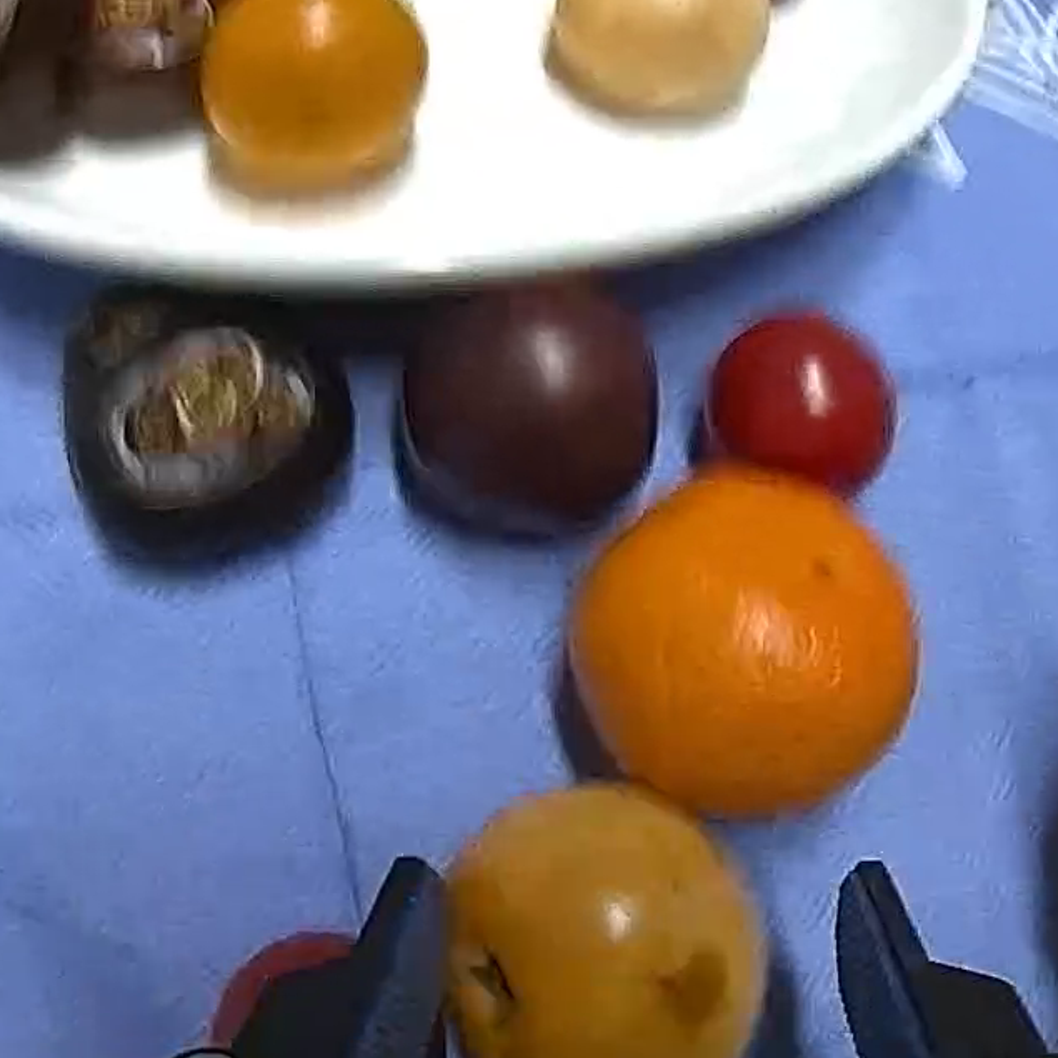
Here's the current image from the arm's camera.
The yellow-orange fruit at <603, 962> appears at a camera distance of 110 millimeters.
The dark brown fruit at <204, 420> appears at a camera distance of 133 millimeters.
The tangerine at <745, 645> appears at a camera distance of 124 millimeters.
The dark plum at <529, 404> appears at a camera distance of 133 millimeters.
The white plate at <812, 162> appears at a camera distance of 157 millimeters.
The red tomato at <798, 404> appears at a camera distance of 153 millimeters.
